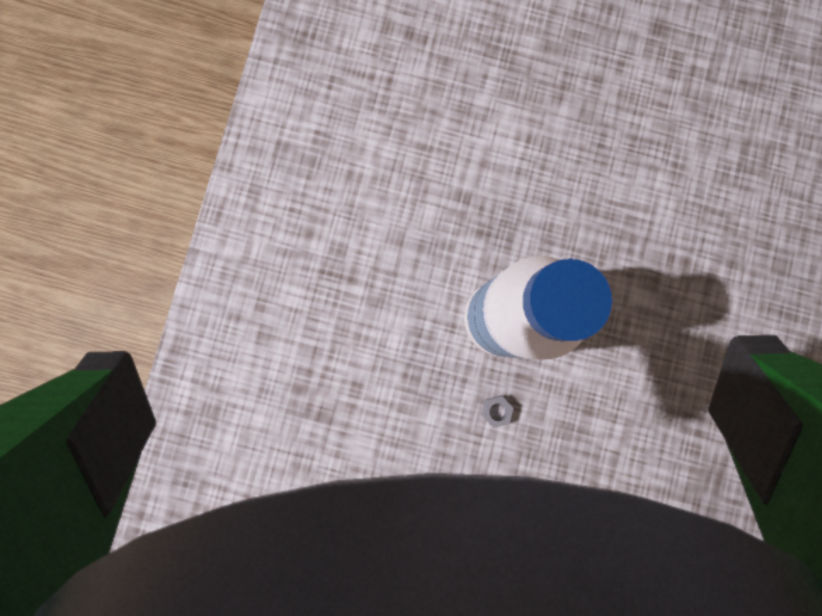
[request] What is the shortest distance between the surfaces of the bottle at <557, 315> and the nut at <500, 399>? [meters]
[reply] 0.023 meters
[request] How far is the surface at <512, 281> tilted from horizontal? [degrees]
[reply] 71°
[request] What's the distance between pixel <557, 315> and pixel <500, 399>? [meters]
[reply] 0.136 meters
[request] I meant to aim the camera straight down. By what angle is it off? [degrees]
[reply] 4°
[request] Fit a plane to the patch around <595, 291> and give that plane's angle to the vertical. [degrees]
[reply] 90°
